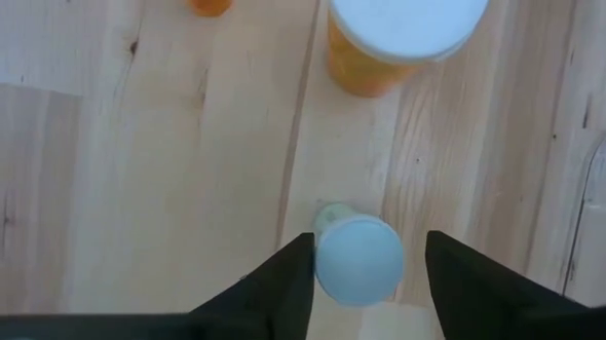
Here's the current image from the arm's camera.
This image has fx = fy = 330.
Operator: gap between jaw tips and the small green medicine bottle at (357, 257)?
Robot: Distance from the fingertips to the small green medicine bottle at (357, 257): 1.6 cm.
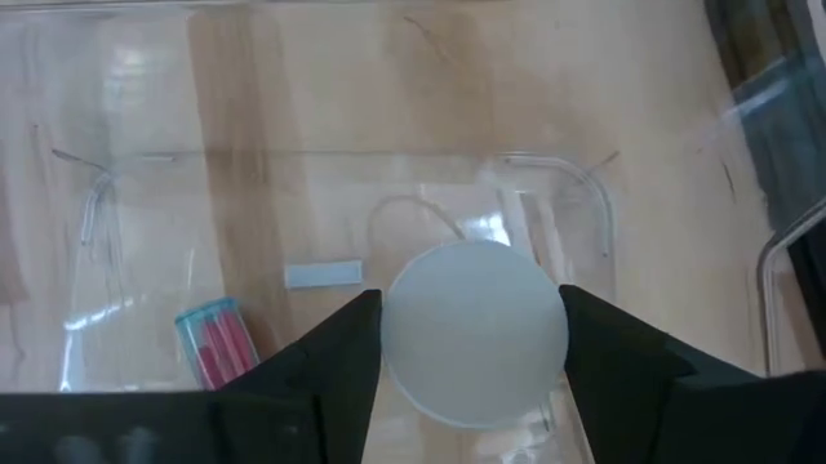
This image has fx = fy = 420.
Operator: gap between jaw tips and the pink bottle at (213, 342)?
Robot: Distance from the fingertips to the pink bottle at (213, 342): 10.8 cm.
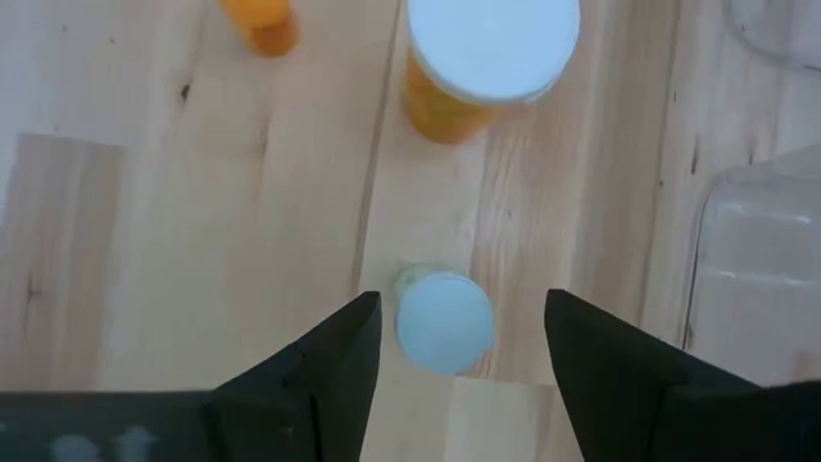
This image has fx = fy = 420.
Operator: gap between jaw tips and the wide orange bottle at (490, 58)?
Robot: Distance from the fingertips to the wide orange bottle at (490, 58): 6.4 cm.
